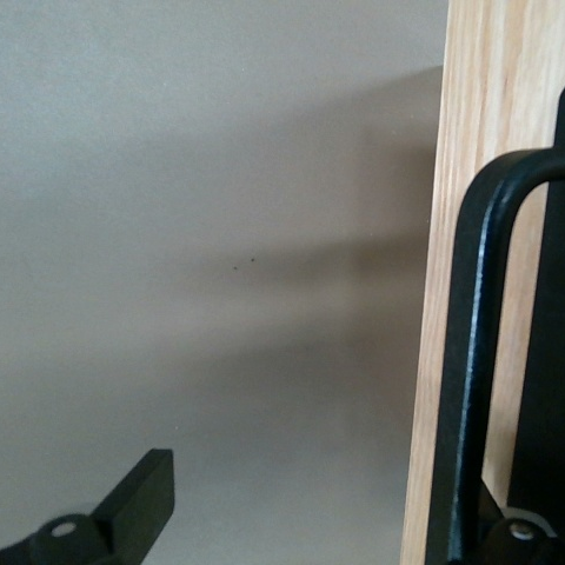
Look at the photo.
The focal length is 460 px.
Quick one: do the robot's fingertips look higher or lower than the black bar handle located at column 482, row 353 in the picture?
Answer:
lower
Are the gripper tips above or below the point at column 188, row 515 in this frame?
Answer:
above
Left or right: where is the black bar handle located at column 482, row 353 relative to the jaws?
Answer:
right
